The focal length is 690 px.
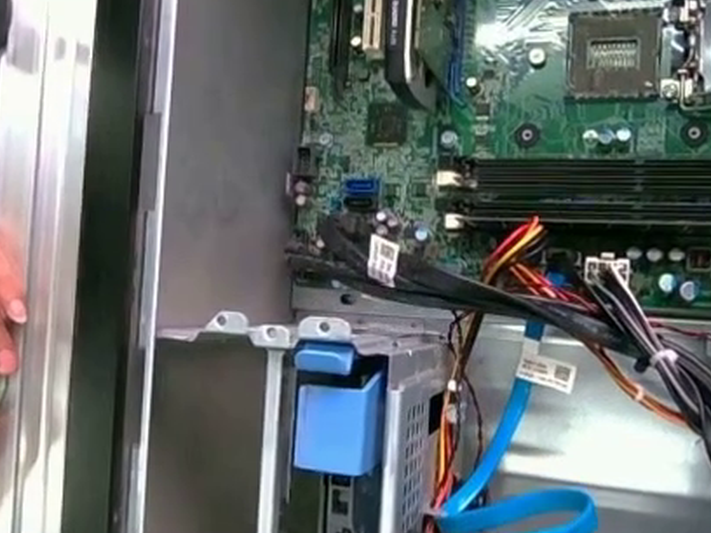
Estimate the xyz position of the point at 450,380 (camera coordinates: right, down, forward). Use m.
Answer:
(0.041, 0.049, 0.296)

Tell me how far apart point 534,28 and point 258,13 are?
0.13 metres

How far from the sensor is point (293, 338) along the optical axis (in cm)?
21.9

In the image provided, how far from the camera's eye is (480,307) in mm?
276

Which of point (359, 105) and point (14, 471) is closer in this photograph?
point (359, 105)

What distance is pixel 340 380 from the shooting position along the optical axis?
0.22m

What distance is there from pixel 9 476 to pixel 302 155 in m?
0.29

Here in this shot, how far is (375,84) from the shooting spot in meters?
0.36

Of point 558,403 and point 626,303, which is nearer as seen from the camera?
point 626,303

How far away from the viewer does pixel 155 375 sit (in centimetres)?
22.7

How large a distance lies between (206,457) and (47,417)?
199 millimetres

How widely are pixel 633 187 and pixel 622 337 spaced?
82 mm

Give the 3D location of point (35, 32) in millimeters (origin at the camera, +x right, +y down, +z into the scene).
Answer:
(-213, -156, 467)

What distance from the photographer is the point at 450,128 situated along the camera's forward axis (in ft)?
1.15

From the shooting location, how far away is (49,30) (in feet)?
1.52

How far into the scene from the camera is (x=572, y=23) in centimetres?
33.2

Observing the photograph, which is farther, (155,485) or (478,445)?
(478,445)

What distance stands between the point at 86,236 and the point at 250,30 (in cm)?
14.5

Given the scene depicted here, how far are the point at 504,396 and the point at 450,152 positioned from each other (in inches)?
4.97

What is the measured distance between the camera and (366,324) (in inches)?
14.22

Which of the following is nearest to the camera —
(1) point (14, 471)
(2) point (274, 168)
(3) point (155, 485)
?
(3) point (155, 485)

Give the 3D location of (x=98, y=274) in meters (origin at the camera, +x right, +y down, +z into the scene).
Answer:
(-0.083, 0.003, 0.224)

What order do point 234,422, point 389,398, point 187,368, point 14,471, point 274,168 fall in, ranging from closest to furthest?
point 389,398
point 187,368
point 234,422
point 274,168
point 14,471
